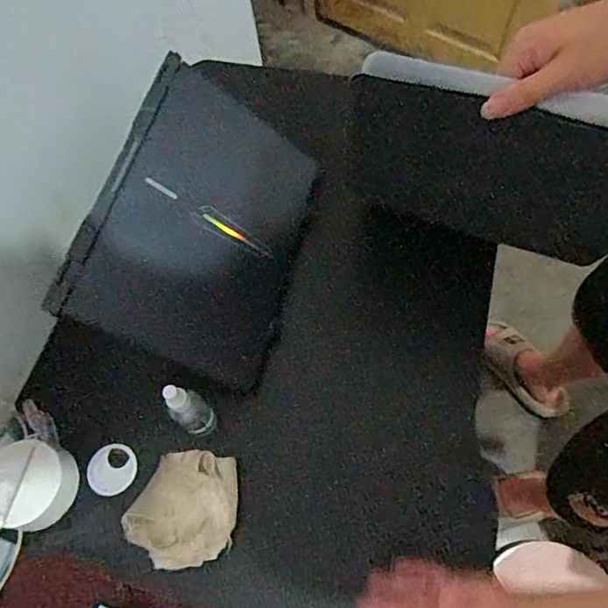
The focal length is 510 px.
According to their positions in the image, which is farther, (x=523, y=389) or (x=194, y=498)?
(x=523, y=389)

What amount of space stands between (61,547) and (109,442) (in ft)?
0.408

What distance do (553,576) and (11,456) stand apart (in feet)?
3.484

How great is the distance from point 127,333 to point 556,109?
50.2 centimetres

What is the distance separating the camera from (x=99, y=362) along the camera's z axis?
60.6 cm

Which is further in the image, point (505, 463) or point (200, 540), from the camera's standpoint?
point (505, 463)

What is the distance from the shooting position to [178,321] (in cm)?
64.5

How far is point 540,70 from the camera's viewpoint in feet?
1.324

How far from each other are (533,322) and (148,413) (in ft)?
3.458

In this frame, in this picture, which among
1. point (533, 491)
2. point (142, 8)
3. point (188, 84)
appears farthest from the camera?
point (533, 491)

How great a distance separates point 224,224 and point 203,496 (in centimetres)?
31.9

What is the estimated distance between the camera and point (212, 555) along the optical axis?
0.539m

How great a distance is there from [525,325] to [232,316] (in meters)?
0.947

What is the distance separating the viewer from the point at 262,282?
0.673 m

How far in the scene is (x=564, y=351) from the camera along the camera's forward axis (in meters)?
1.061

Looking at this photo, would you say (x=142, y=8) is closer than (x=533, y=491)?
Yes

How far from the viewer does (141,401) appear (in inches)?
24.61

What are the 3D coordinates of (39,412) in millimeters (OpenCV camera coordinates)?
(-292, 120, 568)

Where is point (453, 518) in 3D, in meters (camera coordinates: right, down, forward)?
(0.192, 0.276, 0.662)

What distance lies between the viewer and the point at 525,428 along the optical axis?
1.240 metres

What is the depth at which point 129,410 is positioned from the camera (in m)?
0.615

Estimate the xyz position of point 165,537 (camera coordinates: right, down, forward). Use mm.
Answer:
(-144, 242, 532)

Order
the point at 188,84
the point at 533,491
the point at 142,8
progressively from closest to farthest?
the point at 142,8, the point at 188,84, the point at 533,491
